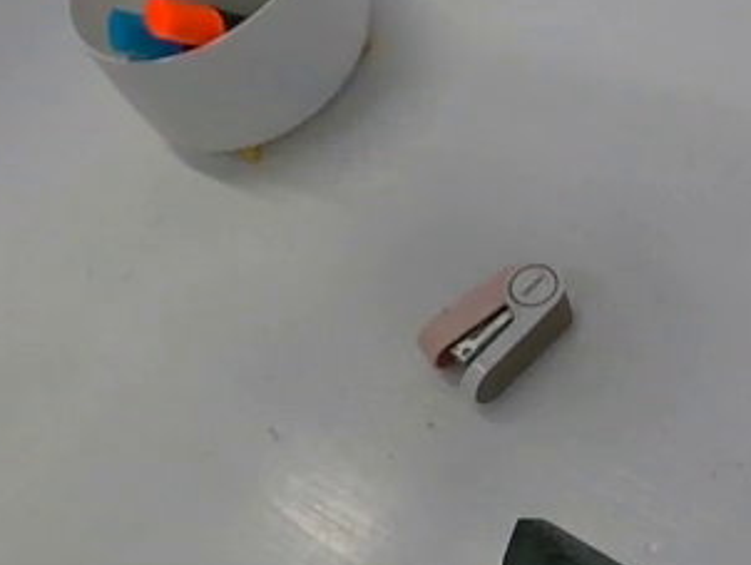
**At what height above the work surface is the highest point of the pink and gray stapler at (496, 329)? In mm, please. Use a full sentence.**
The top of the pink and gray stapler at (496, 329) is 26 mm above the work surface.

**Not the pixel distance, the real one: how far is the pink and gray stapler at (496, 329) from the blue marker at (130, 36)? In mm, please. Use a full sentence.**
In the real scene, the pink and gray stapler at (496, 329) and the blue marker at (130, 36) are separated by 221 mm, point to point.

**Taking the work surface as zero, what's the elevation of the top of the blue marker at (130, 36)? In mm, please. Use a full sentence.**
Measured up from the work surface, the highest point of the blue marker at (130, 36) is at 113 mm.

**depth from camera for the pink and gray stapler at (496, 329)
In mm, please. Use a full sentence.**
The depth of the pink and gray stapler at (496, 329) is 423 mm.

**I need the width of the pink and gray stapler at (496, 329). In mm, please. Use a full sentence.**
The true width of the pink and gray stapler at (496, 329) is 40 mm.

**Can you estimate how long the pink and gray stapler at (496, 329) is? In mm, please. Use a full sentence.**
Lengthwise, the pink and gray stapler at (496, 329) comes in at around 59 mm.

